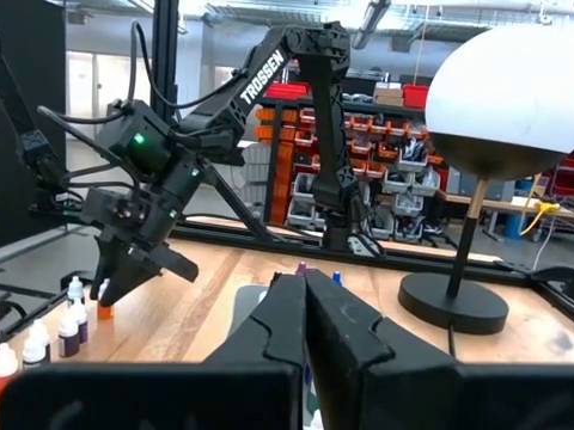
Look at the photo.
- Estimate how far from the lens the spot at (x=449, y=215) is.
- Approximately 95.3 in.
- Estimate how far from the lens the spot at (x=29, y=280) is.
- Approximately 87.6 in.
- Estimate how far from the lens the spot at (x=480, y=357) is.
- Approximately 19.0 in.
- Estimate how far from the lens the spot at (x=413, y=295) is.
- Approximately 22.6 in.
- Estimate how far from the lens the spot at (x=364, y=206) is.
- Approximately 29.9 in.
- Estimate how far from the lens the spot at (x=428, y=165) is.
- Approximately 88.5 in.
